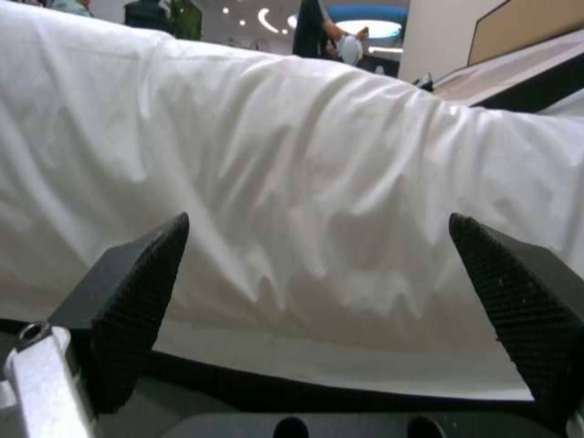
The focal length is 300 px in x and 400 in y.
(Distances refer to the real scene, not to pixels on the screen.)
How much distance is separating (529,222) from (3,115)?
1.574ft

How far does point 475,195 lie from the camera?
0.26m

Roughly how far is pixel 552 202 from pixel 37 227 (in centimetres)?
46.5

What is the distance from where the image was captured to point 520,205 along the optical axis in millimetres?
250

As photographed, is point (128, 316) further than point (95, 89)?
No

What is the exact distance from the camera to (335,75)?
0.918 ft

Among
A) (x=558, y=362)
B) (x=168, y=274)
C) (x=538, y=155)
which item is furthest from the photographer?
(x=538, y=155)

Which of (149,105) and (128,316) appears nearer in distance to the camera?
(128,316)

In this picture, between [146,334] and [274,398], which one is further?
[274,398]

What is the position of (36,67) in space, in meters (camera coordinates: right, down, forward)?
(-0.246, -0.109, 0.280)

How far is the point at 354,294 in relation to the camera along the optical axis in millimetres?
263

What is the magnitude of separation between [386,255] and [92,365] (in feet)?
0.74

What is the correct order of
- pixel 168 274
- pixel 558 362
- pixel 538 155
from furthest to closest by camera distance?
pixel 538 155
pixel 168 274
pixel 558 362

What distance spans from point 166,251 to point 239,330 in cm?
21.1

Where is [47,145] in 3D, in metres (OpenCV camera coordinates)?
(-0.233, -0.052, 0.277)

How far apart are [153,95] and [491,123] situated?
0.32 meters

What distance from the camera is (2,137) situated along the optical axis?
0.28 meters

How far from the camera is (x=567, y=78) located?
1.004 ft

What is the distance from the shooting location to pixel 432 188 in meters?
0.26

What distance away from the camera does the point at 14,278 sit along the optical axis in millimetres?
303

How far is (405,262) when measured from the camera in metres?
0.26

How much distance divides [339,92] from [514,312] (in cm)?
21.6

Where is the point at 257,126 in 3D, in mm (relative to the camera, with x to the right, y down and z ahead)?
(-34, -64, 273)
